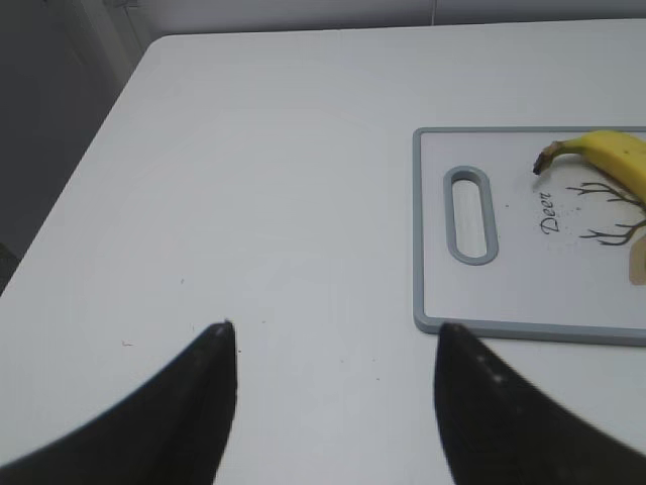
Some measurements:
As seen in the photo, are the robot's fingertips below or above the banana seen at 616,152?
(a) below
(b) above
(a) below
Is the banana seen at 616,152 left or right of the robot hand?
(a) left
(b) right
(b) right
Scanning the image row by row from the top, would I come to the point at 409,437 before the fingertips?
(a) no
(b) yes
(a) no
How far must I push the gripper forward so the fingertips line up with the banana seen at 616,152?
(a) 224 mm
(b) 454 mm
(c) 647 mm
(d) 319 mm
(d) 319 mm
